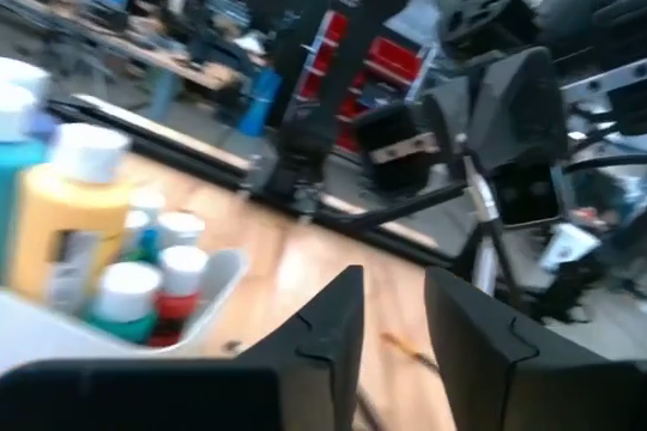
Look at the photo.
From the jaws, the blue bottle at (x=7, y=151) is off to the left as seen in the photo.
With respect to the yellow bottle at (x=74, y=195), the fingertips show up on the right side of the frame.
